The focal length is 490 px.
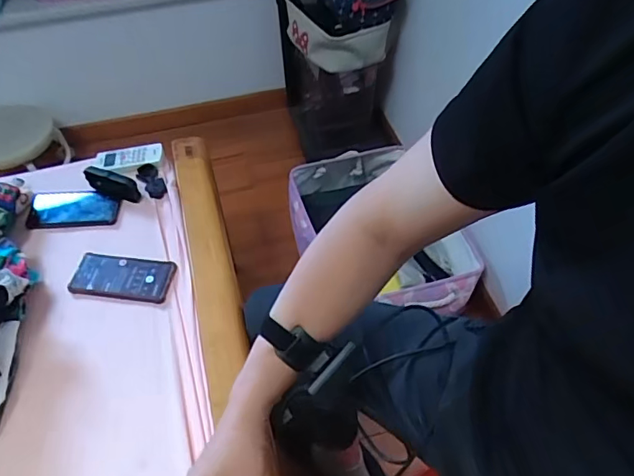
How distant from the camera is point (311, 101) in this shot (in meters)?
1.541

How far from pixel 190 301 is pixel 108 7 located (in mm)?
1102

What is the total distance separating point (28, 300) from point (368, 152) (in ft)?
3.115

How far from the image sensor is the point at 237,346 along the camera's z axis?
71.5 centimetres

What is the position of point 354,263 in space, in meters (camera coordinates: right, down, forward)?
(0.036, 0.024, 0.465)

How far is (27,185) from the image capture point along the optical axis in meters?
0.922

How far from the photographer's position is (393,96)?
1587mm

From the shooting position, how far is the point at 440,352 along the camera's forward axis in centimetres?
60.0

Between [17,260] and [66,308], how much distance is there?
0.113 metres

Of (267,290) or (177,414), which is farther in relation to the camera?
(267,290)

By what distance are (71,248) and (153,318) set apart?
21.8cm

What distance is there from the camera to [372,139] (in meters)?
1.762

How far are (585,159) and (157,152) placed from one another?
0.855 m

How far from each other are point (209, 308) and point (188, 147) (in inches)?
16.37

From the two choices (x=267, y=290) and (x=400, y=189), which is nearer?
(x=400, y=189)

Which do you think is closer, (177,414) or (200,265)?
(177,414)

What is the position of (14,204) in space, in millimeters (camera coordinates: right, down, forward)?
(-540, -61, 862)

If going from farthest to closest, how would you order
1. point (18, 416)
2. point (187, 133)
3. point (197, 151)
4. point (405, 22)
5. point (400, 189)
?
point (187, 133)
point (405, 22)
point (197, 151)
point (18, 416)
point (400, 189)

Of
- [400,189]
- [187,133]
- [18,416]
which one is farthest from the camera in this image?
[187,133]

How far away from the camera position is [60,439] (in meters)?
0.657

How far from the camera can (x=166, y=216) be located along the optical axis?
0.906 meters

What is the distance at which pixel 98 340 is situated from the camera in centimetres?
74.6

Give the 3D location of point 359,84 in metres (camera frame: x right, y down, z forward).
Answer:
(0.131, -0.470, 1.507)
